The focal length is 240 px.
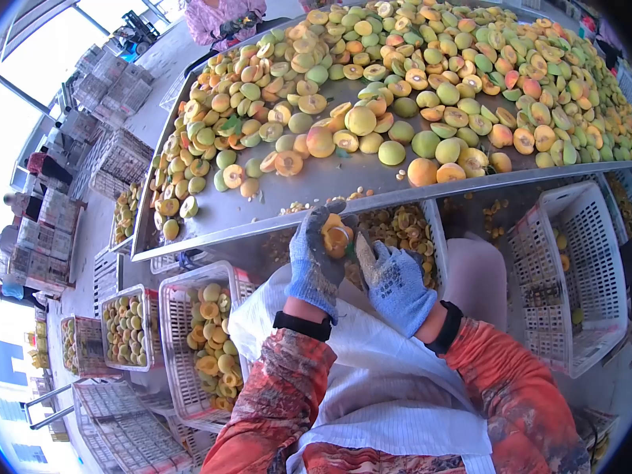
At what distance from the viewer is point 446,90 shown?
17.63 inches

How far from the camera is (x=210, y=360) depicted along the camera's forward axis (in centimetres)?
68.8

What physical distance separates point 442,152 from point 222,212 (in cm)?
54.5

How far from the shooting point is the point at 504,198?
746mm

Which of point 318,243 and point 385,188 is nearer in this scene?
point 318,243

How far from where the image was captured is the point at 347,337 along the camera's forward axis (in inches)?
16.49

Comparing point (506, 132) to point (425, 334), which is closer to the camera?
point (425, 334)

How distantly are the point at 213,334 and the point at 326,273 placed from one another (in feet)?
2.012

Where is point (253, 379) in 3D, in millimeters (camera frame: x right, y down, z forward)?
(-75, 174, 253)

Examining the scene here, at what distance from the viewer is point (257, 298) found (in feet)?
1.503

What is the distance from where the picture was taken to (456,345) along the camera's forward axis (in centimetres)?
23.5

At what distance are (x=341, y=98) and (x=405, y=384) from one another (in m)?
0.693

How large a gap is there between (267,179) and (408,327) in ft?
1.528

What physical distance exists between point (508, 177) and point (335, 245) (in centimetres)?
39.8

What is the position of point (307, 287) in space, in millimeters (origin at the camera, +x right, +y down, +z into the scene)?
(-9, 57, 275)

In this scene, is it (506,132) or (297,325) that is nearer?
(297,325)

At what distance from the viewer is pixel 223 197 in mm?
623

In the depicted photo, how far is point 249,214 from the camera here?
574mm

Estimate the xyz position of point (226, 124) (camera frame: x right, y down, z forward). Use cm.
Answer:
(-26.0, -33.3, 62.7)

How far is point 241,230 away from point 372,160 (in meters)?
0.325

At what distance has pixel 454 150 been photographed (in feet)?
1.307
